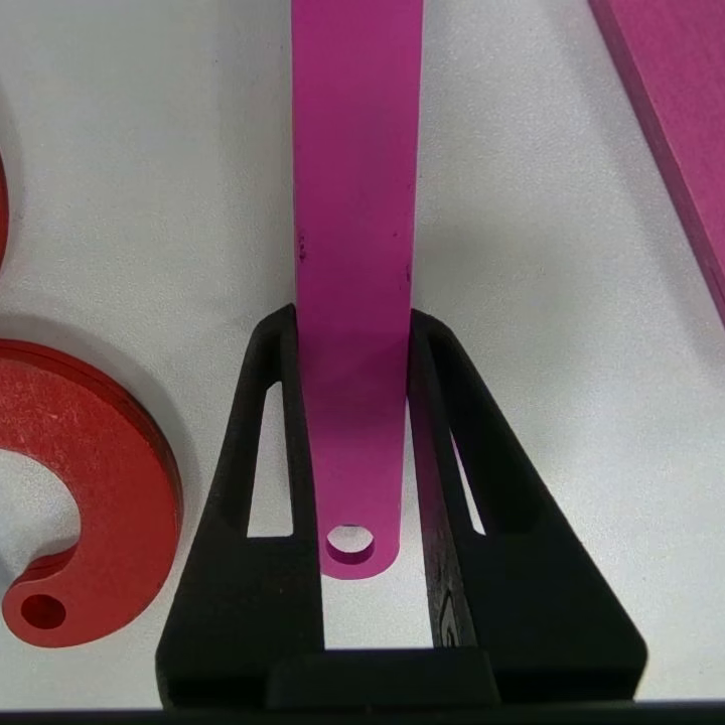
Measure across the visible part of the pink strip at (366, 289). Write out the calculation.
Actual size ≈ 1.8 cm
Edge pixels: (297, 289), (410, 289)
Size in pixels = 410 − 297 = 113 px
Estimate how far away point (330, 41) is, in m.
0.092
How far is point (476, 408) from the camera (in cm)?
10.0
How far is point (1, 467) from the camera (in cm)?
13.7
